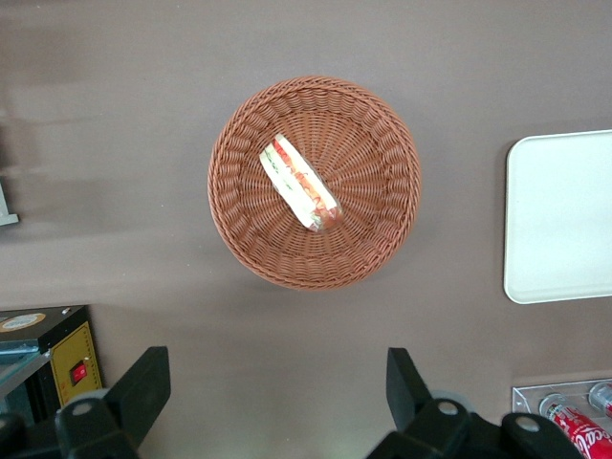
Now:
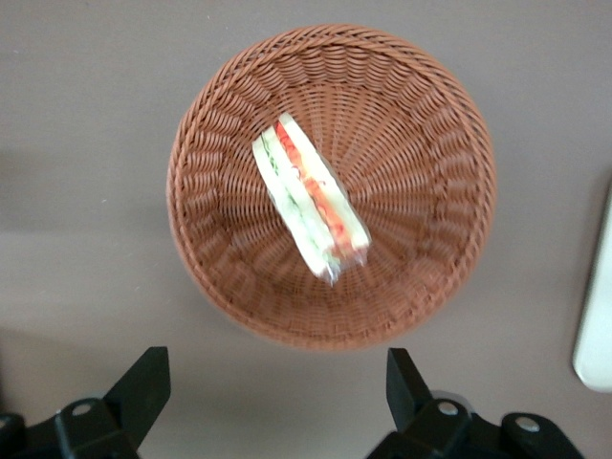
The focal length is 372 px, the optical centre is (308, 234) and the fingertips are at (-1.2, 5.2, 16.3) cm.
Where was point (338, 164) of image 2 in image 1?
[316, 163]
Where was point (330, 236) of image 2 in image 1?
[313, 203]
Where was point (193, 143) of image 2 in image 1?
[222, 159]
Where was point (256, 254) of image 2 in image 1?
[269, 231]
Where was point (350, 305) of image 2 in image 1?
[337, 260]
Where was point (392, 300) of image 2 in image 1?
[365, 252]
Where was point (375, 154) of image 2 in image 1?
[341, 154]
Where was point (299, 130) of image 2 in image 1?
[289, 143]
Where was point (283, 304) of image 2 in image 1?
[290, 264]
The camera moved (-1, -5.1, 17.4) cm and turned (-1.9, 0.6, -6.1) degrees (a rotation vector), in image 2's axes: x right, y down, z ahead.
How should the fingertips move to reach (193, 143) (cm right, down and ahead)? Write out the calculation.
Match in image 1: (222, 159)
Lens distortion: small
Corrected for the turn = (222, 159) rotated by (1.9, -0.6, 6.1) degrees = (226, 137)
Disparity in x = 226 - 193 = 33 px
Pixels from centre = 226 - 308 = -82 px
Depth = (focal length * move right - pixels from centre * move ahead) / disparity = (372 * (-1) - (-82) * 17.4) / 33 = (-372 - (-1426.8)) / 33 = 1054.8 / 33 = 32.0 cm
Right of the camera = (x - centre x) * depth / focal length = (193 - 308) * 32.0 / 372 = -9.9 cm
Down from the camera = (y - centre y) * depth / focal length = (143 - 234) * 32.0 / 372 = -7.8 cm
Offset = (right, down, depth) - fingertips = (-9.9, -7.8, 32.0) - (-1.2, 5.2, 16.3) = (-8.7, -13.0, 15.7) cm
If I closed now, would that point be between the fingertips? no
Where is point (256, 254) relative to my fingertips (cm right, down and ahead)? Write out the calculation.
Match in image 1: (269, 231)
Lens distortion: small
Corrected for the turn = (269, 231) rotated by (1.9, -0.6, 6.1) degrees = (266, 214)
Disparity in y = 214 - 254 = -40 px
Pixels from centre = 214 - 234 = -20 px
Depth = (focal length * move down - pixels from centre * move ahead) / disparity = (372 * (-5.1) - (-20) * 17.4) / (-40) = (-1897.2 - (-348)) / (-40) = -1549.2 / (-40) = 38.7 cm
Right of the camera = (x - centre x) * depth / focal length = (256 - 308) * 38.7 / 372 = -5.4 cm
Down from the camera = (y - centre y) * depth / focal length = (254 - 234) * 38.7 / 372 = 2.1 cm
Offset = (right, down, depth) - fingertips = (-5.4, 2.1, 38.7) - (-1.2, 5.2, 16.3) = (-4.2, -3.1, 22.4) cm
If I closed now, would that point be between the fingertips? no
